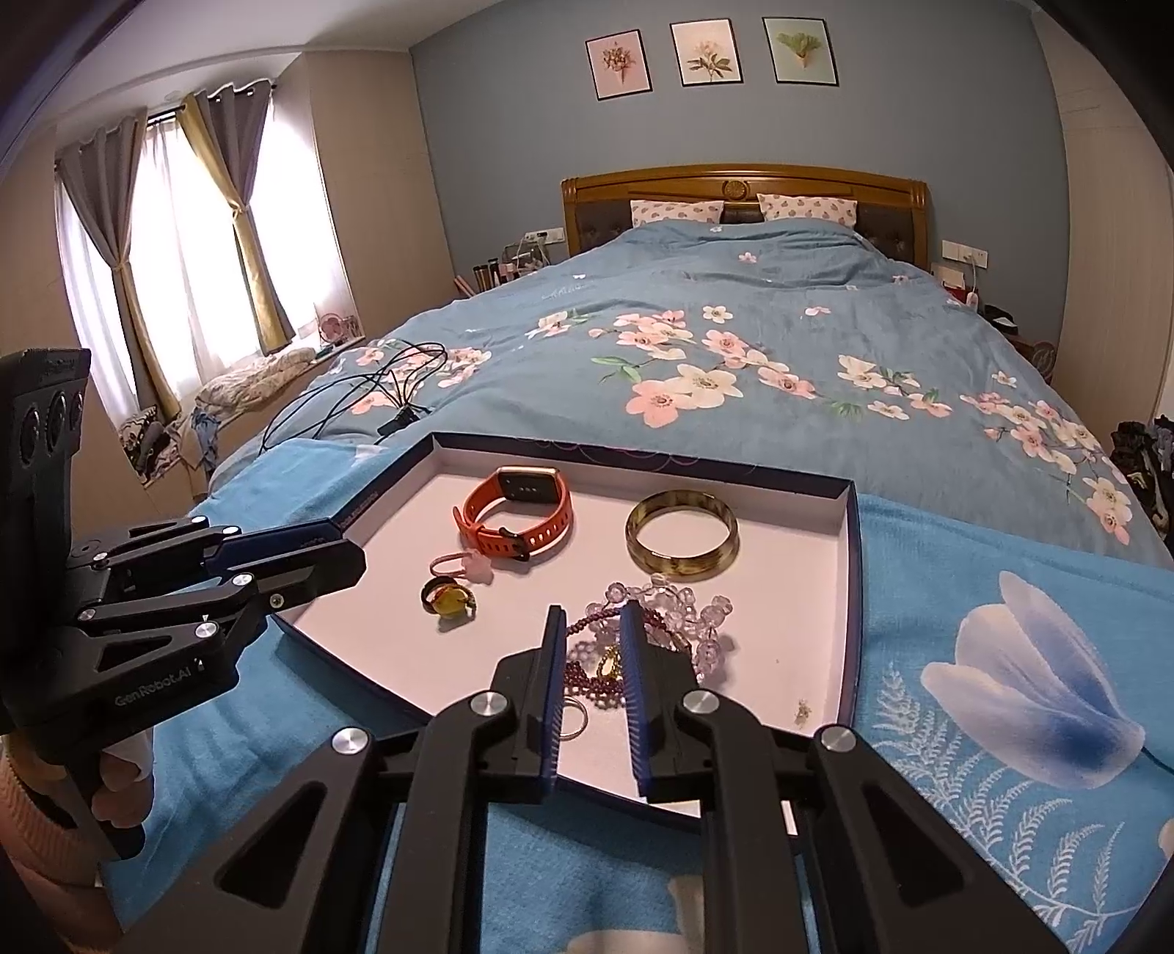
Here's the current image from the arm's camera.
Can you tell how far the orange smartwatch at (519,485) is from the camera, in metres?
~0.283m
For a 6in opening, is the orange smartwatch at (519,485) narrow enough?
yes
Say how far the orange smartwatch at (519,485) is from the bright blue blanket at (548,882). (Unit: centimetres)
~22.3cm
